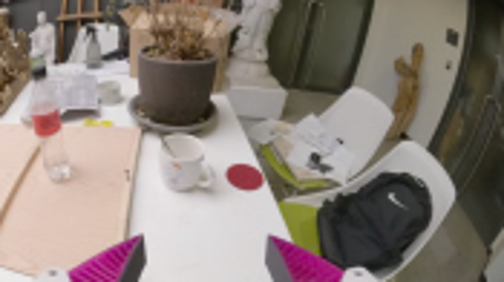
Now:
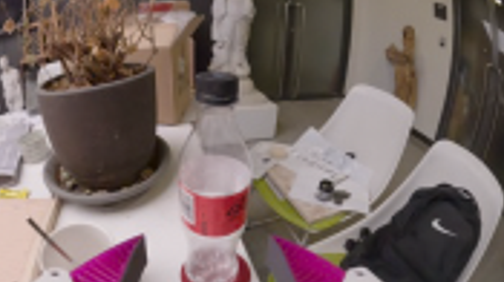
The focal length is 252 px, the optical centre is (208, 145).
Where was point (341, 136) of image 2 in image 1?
[334, 125]
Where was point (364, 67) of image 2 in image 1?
[372, 72]
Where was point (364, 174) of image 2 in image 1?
[348, 157]
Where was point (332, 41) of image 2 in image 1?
[347, 43]
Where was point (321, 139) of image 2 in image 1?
[318, 124]
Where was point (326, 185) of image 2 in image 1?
[315, 157]
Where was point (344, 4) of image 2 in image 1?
[364, 11]
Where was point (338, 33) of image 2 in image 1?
[354, 36]
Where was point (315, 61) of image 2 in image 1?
[328, 58]
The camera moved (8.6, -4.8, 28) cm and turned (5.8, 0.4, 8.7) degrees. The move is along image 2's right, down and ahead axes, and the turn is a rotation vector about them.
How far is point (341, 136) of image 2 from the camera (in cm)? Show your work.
In image 1: (334, 125)
Lens distortion: too large to triangulate
Estimated depth ≈ 106.0 cm
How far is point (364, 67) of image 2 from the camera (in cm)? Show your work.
In image 1: (372, 72)
Lens distortion: too large to triangulate
Estimated depth ≈ 304.0 cm
